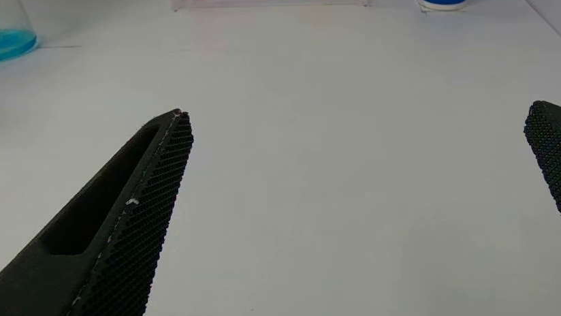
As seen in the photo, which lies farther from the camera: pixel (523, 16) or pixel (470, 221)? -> pixel (523, 16)
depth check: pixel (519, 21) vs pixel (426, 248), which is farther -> pixel (519, 21)
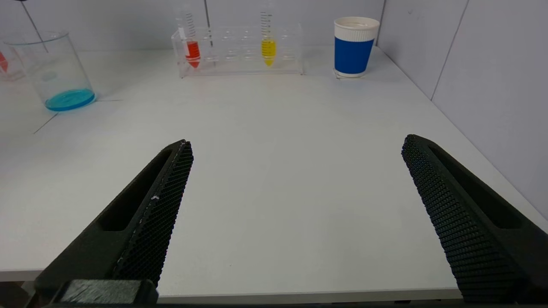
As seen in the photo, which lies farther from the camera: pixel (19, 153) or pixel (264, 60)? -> pixel (264, 60)
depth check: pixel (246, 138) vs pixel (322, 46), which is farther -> pixel (322, 46)
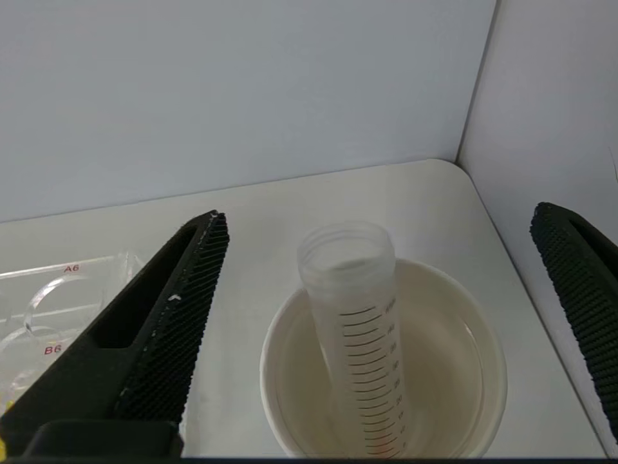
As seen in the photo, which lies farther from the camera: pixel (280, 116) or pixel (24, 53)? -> pixel (280, 116)
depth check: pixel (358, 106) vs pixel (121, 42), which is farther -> pixel (358, 106)
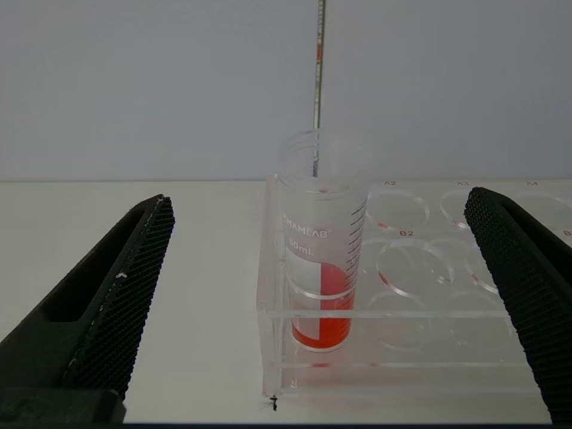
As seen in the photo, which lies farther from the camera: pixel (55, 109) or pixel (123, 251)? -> pixel (55, 109)
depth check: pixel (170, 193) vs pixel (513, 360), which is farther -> pixel (170, 193)
